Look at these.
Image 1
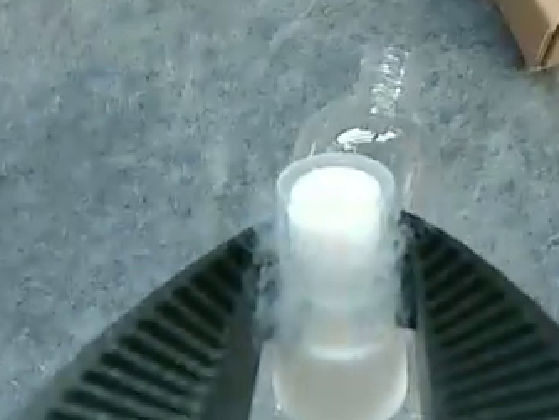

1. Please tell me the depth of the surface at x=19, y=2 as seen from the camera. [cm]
About 25.7 cm.
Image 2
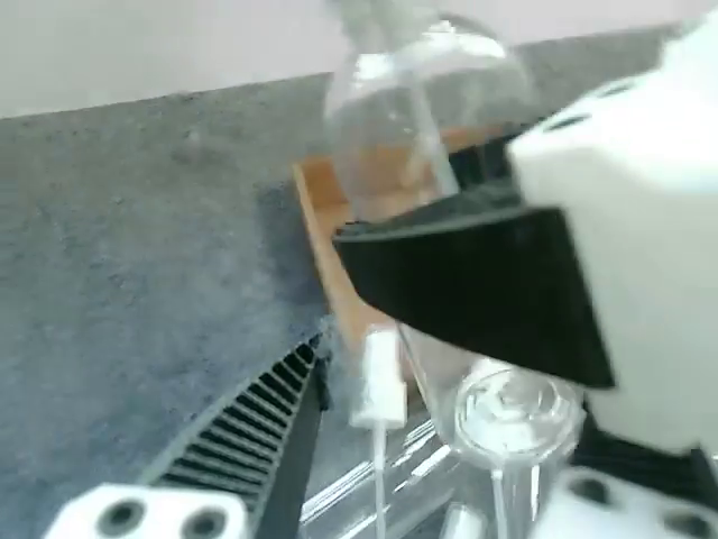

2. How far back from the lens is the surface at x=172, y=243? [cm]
About 32.9 cm.
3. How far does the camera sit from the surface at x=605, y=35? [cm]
About 46.7 cm.
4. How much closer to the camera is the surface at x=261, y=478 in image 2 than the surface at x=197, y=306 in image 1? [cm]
2.6 cm.
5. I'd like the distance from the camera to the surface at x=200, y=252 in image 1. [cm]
About 23.6 cm.
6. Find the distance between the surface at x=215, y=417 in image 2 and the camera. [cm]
About 9.7 cm.
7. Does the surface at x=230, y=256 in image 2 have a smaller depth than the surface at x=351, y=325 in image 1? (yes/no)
No.
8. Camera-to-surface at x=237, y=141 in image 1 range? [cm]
About 23.8 cm.
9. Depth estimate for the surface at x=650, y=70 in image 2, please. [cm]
About 42.9 cm.
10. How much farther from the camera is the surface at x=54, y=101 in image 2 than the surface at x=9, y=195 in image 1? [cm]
16.1 cm.
